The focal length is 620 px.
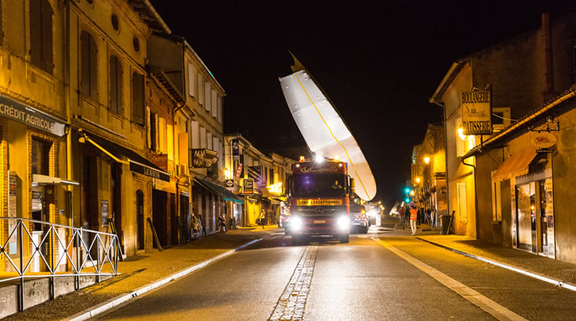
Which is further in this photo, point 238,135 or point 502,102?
point 238,135

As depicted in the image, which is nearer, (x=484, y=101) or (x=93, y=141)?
(x=93, y=141)

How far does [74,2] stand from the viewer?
1614 centimetres

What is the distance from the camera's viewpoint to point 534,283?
40.2ft

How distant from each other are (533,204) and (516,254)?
1.69 m

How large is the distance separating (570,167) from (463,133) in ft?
25.7

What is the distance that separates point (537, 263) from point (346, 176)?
11.2m

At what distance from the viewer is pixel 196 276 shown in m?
14.6

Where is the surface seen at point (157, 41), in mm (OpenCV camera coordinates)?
(-6205, -5663, 29250)

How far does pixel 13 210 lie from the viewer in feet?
40.9

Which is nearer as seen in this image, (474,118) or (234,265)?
(234,265)

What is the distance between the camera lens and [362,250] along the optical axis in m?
22.0

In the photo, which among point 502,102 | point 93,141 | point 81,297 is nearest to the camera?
point 81,297

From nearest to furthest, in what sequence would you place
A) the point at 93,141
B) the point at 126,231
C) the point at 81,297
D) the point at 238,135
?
the point at 81,297 < the point at 93,141 < the point at 126,231 < the point at 238,135

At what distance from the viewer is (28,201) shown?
13289mm

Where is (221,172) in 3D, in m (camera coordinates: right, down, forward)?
(-4.62, 0.82, 42.91)

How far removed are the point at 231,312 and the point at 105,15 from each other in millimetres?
13077

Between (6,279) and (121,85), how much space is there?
12513 millimetres

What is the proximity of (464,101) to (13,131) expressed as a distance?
16.4 metres

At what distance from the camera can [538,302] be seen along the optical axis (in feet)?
31.9

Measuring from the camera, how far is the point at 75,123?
16.1 metres

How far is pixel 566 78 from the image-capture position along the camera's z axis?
27.4m

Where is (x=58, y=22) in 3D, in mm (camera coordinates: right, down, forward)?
(-5676, -3408, 15227)
